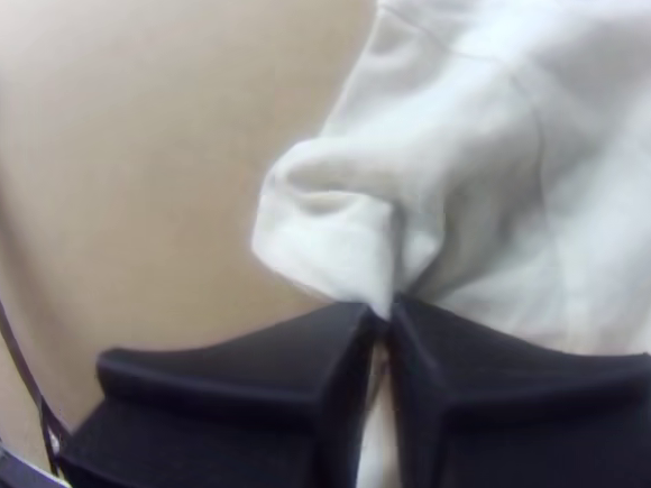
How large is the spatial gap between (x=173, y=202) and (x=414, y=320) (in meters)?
0.099

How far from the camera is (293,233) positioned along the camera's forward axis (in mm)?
120

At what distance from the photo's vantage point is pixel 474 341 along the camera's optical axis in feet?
0.204

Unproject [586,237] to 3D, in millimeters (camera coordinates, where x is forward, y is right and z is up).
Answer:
(104, 84, 0)

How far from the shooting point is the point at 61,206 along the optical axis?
0.146 meters

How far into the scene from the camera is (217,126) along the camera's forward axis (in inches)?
5.02

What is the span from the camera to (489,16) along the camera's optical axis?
0.099 m

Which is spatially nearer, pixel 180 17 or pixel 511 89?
pixel 511 89

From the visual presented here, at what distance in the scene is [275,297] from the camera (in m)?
0.136

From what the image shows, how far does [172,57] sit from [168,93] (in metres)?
0.014

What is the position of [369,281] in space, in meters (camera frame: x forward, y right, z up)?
(0.108, 0.012, -0.010)

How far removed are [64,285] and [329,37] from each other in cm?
16.0

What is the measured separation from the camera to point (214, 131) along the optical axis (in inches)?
5.04

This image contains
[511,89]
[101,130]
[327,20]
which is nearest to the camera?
[511,89]

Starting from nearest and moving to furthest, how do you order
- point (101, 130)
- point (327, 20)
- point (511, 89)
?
point (511, 89) → point (327, 20) → point (101, 130)

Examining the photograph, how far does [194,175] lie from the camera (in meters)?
0.132

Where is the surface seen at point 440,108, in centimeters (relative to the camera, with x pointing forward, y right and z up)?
(10.2, 3.2, 3.9)

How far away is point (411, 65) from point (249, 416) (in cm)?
10.6

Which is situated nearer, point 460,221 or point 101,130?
point 460,221

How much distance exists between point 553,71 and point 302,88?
0.266 feet

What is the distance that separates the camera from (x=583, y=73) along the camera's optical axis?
91mm

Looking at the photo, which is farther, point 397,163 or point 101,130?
point 101,130
